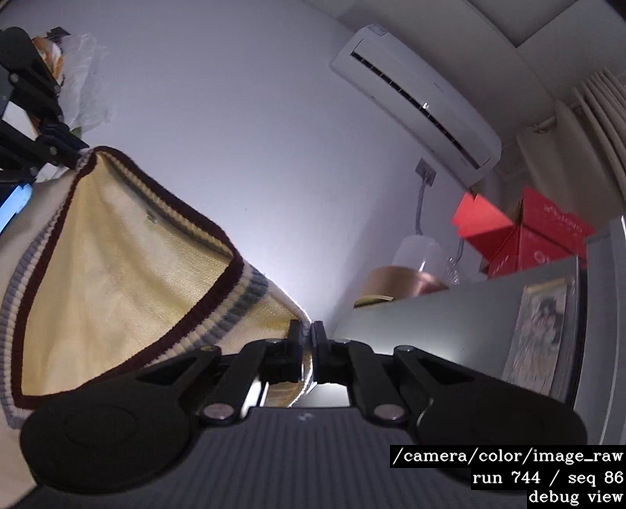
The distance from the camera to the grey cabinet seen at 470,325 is 11.4 inches.
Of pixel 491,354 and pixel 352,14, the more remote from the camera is pixel 352,14.
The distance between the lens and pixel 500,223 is 13.6 inches.
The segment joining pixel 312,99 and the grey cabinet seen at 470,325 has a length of 34.2 inches.
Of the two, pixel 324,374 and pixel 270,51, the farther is pixel 270,51.
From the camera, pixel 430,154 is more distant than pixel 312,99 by 5.7 inches.
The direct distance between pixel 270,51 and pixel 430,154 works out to 29.3 inches.
